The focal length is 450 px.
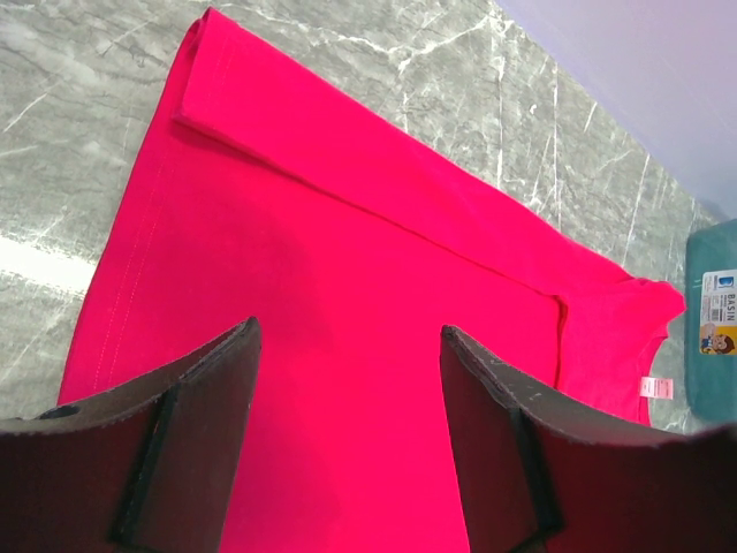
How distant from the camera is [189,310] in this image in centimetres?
27.9

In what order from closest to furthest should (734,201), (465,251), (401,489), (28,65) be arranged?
1. (28,65)
2. (401,489)
3. (465,251)
4. (734,201)

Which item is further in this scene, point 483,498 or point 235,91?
point 235,91

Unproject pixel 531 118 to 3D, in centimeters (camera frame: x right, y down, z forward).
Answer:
(18.8, -18.4, 51.1)

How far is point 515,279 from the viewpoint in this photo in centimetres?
45.1

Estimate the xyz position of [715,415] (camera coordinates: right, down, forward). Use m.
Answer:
(0.500, 0.195, 0.639)

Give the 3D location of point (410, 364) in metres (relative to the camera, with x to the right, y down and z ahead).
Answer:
(0.036, 0.070, 0.373)

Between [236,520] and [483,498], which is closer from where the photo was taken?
[483,498]

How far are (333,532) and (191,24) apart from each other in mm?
361

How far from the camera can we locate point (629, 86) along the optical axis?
57.5cm

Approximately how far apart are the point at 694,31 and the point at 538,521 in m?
0.62

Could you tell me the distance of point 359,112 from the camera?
1.154 ft

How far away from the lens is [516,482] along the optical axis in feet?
0.24

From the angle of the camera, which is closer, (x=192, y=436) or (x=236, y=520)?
(x=192, y=436)

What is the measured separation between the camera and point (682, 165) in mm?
696

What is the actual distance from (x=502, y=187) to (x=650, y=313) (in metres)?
0.29

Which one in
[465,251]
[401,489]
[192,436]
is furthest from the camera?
[465,251]

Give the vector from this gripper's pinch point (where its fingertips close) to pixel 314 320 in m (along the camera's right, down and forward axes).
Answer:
(-0.032, 0.012, 0.178)

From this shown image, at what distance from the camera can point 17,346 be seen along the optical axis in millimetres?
231

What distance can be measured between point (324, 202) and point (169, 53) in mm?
140

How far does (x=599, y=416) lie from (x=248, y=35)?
0.31m

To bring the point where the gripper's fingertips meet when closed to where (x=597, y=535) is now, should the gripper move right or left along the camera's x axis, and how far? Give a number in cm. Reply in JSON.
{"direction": "right", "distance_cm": 3.4}

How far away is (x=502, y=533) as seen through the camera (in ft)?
0.27

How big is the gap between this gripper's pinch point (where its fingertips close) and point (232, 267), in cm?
17.2

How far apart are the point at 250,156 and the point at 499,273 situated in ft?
0.85

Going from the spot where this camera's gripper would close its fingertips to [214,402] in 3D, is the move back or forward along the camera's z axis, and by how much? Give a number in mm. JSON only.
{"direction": "back", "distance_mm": 42}

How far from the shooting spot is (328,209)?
13.49 inches
